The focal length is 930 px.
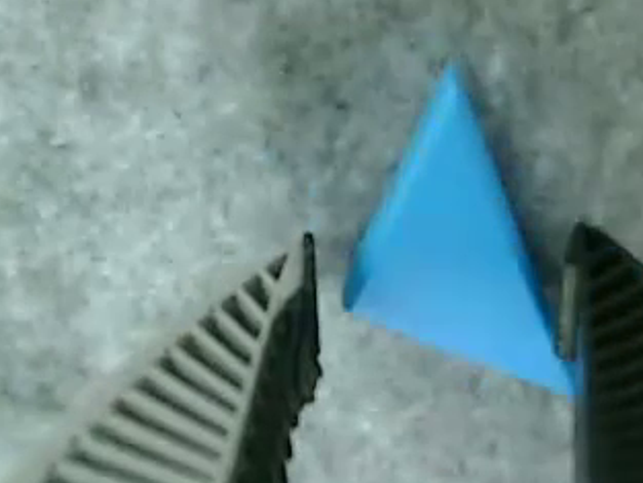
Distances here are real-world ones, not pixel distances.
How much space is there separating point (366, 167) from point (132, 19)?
0.034m

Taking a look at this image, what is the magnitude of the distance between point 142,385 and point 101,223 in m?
0.030

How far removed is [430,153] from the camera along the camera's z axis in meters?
0.109

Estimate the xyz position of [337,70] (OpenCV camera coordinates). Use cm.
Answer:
(0.2, -2.1, 11.3)

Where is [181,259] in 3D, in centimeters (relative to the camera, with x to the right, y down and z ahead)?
(-1.8, 0.2, 12.4)

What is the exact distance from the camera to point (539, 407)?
0.428 feet

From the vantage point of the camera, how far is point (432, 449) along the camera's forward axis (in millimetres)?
135

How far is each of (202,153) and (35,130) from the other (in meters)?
0.020

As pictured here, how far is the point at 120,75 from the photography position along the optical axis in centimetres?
11.5

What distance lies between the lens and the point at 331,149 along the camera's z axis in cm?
11.7

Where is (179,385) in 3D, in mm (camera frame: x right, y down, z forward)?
(-14, 14, 99)

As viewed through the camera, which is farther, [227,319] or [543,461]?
[543,461]

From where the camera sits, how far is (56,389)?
133 mm

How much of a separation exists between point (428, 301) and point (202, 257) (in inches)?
1.19

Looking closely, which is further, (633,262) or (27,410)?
(27,410)

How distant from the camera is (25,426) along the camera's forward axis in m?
0.136

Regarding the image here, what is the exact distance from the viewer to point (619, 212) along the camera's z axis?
0.388 feet

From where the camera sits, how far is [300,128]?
0.381ft
